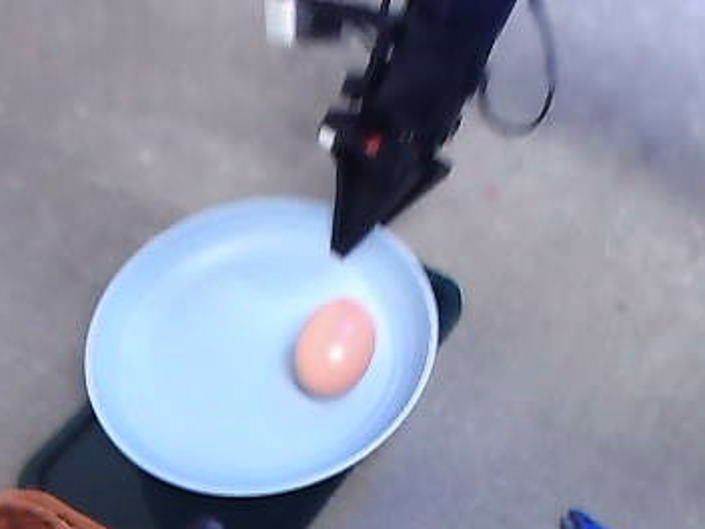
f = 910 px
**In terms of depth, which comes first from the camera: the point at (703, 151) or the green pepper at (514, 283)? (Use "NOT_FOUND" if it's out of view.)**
NOT_FOUND

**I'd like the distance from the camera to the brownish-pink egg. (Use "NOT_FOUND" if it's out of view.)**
The depth is 21.6 in.

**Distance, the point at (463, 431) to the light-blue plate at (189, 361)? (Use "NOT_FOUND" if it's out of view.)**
Somewhere around 7.2 in.

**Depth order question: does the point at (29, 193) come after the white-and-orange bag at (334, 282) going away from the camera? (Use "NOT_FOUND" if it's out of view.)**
NOT_FOUND

